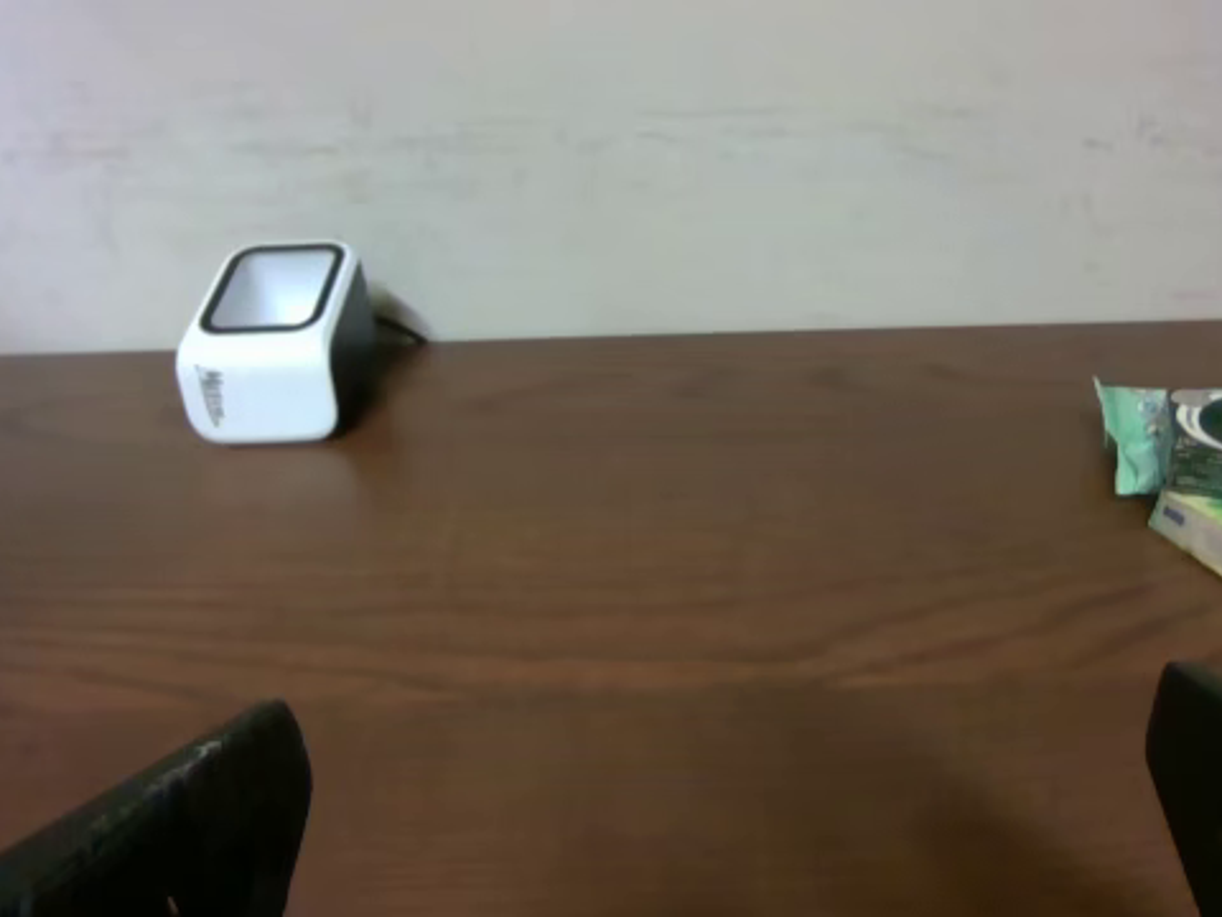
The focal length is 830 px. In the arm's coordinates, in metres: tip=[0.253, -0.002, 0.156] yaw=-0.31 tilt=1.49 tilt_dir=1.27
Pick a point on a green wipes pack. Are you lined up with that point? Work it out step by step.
Green wipes pack: at (1139, 421)
Going straight down, the gripper lands: below the image
Gap right in the image ≈ 0.225 m
Gap up in the image ≈ 0.327 m
Image right, in the arm's axes = (cos(yaw), sin(yaw)) = (cos(-0.31), sin(-0.31)) = (0.952, -0.305)
Image up, in the arm's axes = (-sin(yaw), cos(yaw)) = (0.305, 0.952)
Move = gap right × image right + gap up × image up = 0.225 × (0.952, -0.305) + 0.327 × (0.305, 0.952) = (0.314, 0.243) m
Target = tip + move = (0.253, -0.002) + (0.314, 0.243) = (0.567, 0.241) m
Distance to move = √(0.314² + 0.243²) = 0.397 m
Lined up (within 0.02 m)? 0.397 ≥ 0.02, so no
